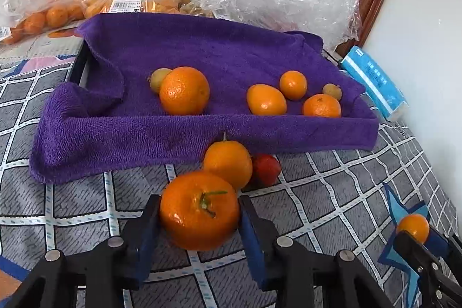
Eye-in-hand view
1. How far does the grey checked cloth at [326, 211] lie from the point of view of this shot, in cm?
14.4 centimetres
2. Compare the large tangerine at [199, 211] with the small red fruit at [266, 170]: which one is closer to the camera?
The large tangerine
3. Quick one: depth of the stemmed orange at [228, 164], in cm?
12.5 centimetres
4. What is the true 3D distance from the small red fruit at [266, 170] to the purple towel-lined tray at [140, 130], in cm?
8.4 centimetres
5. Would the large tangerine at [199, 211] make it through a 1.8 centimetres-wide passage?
No
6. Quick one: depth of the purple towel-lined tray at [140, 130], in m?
0.117 metres
